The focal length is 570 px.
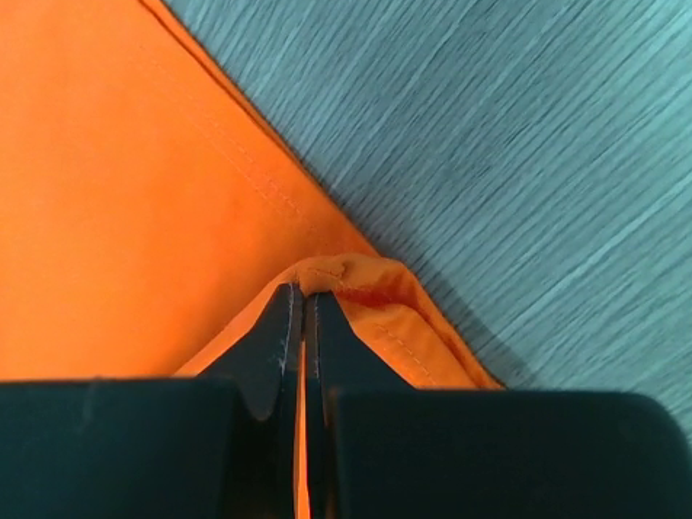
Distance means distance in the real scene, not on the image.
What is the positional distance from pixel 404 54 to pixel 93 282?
154mm

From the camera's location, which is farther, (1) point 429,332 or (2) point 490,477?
(1) point 429,332

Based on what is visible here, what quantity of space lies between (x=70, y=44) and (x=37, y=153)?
0.05m

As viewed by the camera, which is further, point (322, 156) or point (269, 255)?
point (269, 255)

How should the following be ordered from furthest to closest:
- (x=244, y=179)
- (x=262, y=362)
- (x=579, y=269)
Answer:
(x=244, y=179)
(x=579, y=269)
(x=262, y=362)

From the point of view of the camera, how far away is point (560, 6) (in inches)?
5.36

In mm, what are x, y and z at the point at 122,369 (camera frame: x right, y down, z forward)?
(-95, 47, 240)

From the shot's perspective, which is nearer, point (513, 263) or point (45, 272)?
point (513, 263)

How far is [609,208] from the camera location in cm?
15.1

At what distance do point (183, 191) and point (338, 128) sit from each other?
62mm

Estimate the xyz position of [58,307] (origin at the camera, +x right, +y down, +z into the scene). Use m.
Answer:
(-0.124, 0.021, 0.239)

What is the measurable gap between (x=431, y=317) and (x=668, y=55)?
3.61 inches

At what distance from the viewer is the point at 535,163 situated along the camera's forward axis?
152 mm

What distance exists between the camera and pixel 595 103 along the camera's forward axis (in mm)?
142

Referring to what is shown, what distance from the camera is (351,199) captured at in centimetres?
17.4

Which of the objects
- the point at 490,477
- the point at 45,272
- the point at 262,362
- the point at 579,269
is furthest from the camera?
the point at 45,272

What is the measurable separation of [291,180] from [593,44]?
0.09 m

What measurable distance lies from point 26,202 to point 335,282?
0.14m

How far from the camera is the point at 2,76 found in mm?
202

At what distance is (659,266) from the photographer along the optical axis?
0.15 meters

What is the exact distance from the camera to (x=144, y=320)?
22.4cm

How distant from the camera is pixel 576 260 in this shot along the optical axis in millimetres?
159

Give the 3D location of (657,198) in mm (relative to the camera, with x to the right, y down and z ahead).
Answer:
(79, -16, 146)
